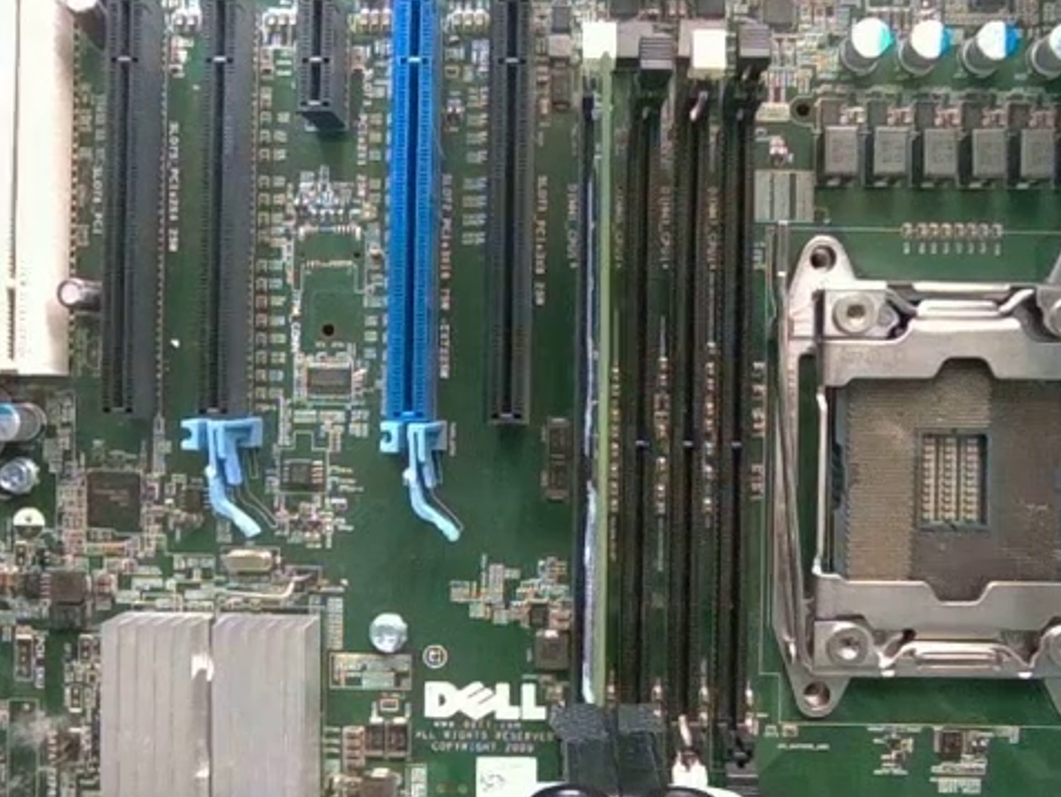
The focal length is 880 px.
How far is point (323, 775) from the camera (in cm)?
19.1
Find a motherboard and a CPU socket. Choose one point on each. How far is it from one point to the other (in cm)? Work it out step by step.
Motherboard: at (492, 317), depth ≈ 18.8 cm
CPU socket: at (948, 524), depth ≈ 18.8 cm
Difference in the image plane ≈ 10.8 cm
Depth difference = 18.8 − 18.8 = 0.0 cm
Total distance = √(difference in the image plane² + depth difference²) = √(10.8² + 0.0²) = 10.8 cm
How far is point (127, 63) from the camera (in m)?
0.184
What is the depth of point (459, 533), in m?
0.192
